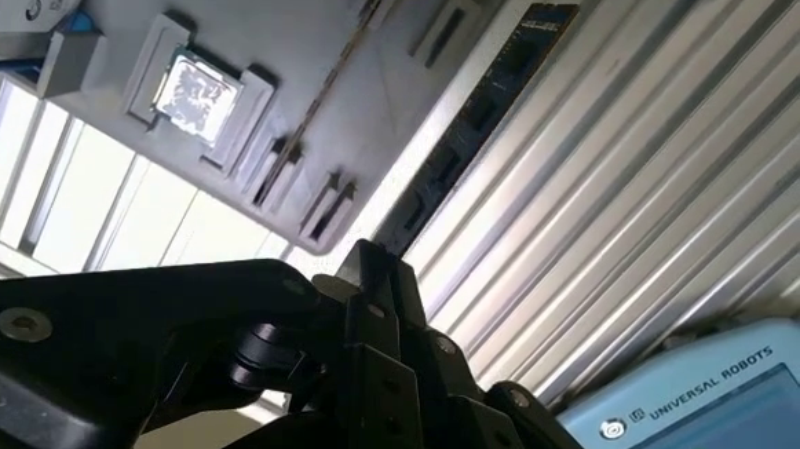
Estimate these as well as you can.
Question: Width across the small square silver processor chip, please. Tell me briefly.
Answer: I'd estimate 35 millimetres.

